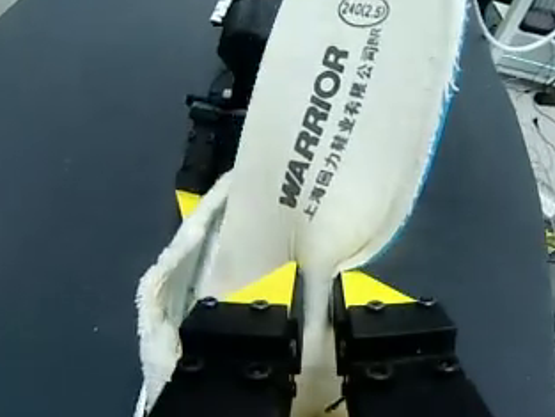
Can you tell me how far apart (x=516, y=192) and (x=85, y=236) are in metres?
0.362

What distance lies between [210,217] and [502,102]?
0.335m

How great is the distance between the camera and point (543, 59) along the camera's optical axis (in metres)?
1.309

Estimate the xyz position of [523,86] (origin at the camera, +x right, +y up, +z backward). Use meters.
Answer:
(1.206, 0.554, -1.475)

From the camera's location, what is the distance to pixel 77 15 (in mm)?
381

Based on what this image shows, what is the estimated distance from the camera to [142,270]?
0.248m

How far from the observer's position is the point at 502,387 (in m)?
0.213

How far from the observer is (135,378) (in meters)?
0.213

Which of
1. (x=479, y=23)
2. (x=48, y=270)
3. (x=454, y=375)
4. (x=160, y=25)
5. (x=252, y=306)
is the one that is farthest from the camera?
(x=479, y=23)

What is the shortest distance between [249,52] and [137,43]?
0.229 m

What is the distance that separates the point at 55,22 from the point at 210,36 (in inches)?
8.69

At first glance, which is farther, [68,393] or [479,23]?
[479,23]

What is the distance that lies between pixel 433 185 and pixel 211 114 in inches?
7.29

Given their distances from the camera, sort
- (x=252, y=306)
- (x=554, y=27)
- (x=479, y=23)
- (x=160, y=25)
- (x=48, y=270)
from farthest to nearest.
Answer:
(x=554, y=27)
(x=479, y=23)
(x=160, y=25)
(x=48, y=270)
(x=252, y=306)

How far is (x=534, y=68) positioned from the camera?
1361 millimetres

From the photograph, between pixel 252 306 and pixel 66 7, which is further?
pixel 66 7

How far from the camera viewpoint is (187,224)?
20.6 cm

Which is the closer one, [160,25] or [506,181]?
[506,181]

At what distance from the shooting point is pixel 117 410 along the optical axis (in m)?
0.201

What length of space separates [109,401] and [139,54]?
1.047ft

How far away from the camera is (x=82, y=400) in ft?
0.659

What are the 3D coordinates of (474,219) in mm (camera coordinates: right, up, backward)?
(159, -14, -278)

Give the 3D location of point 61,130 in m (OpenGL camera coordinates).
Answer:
(-0.199, 0.060, -0.297)
